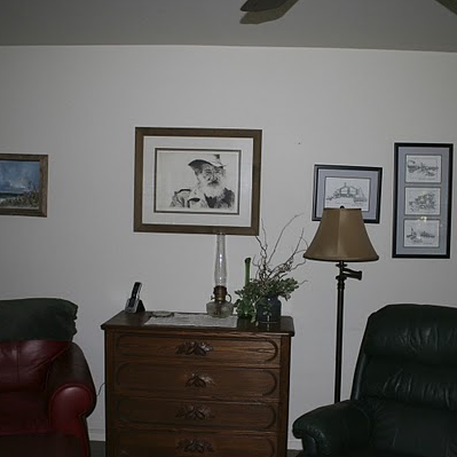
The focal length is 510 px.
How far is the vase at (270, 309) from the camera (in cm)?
292.2
